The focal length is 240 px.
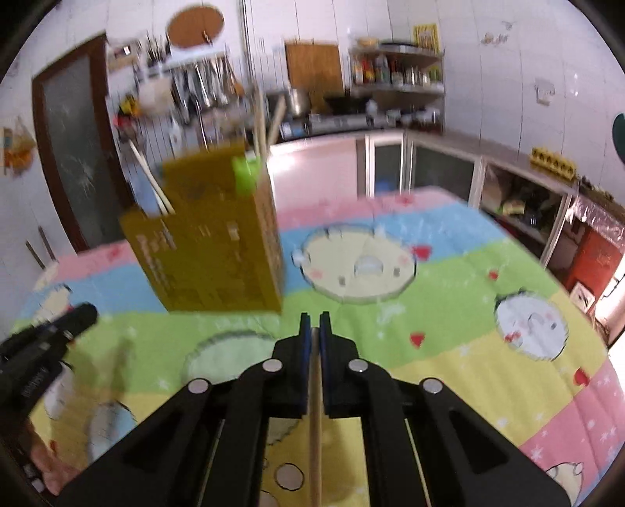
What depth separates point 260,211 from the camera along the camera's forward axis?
19.1 centimetres

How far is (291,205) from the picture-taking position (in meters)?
1.274

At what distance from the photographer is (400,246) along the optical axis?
303mm

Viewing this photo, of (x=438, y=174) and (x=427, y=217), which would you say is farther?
(x=438, y=174)

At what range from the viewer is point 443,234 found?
1.022 ft

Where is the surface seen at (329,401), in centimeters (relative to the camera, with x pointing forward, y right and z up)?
(6.7, 0.5, -4.6)

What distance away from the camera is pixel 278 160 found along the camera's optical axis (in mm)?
1086

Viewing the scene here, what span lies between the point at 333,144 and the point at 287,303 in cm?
116.0

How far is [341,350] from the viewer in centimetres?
9.3

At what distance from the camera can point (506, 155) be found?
92.9 cm

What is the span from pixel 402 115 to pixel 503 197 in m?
1.083

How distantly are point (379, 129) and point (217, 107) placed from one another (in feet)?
3.265

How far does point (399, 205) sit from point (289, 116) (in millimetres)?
1028

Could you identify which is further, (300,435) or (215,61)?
(215,61)

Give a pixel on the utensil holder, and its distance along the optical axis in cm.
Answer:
[211, 238], 19.7 cm

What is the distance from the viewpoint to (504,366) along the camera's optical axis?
14.5 centimetres

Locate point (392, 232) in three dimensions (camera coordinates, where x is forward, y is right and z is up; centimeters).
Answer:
(32.9, 11.3, 3.3)

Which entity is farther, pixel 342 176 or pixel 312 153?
pixel 342 176
